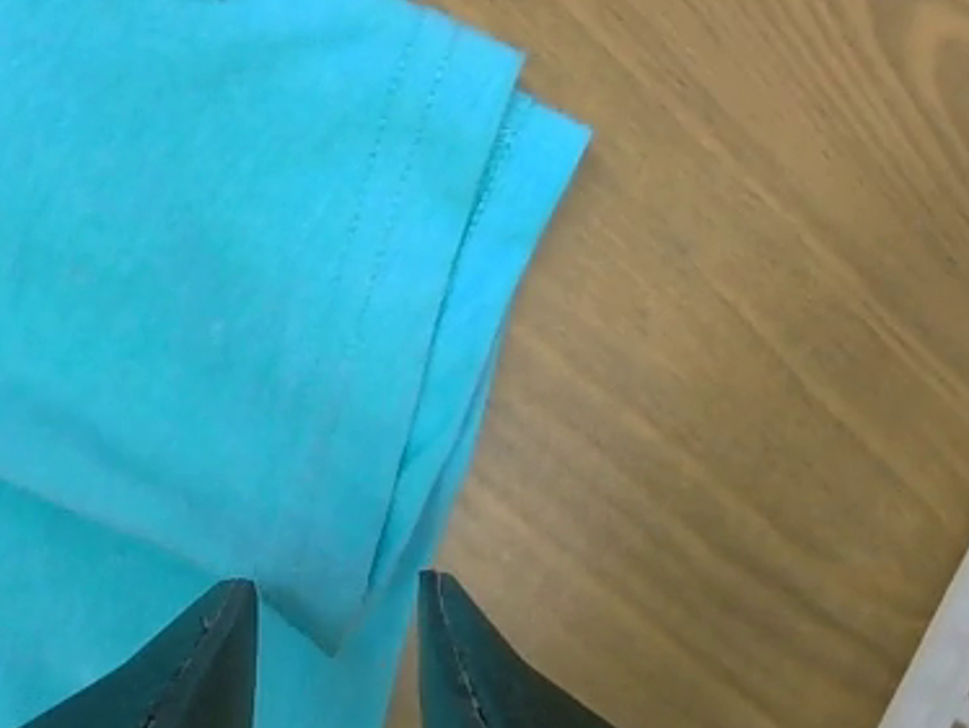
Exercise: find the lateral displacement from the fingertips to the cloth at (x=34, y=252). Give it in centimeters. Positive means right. -5.3
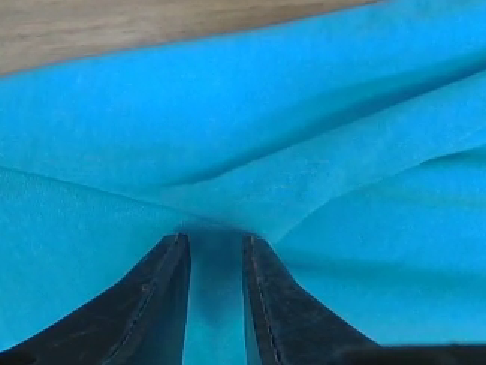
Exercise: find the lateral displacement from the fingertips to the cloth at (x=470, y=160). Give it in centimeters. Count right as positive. 7.1
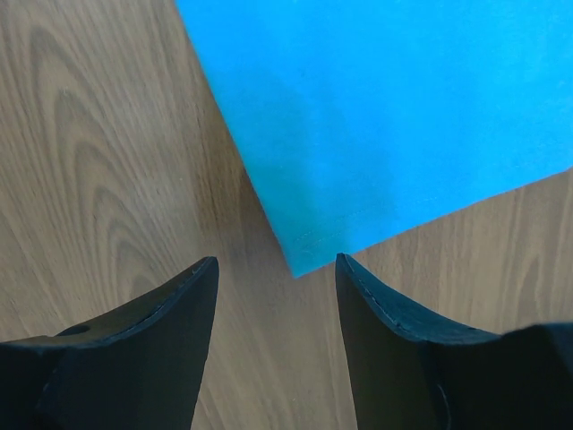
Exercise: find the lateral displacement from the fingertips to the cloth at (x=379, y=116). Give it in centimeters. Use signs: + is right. 4.5
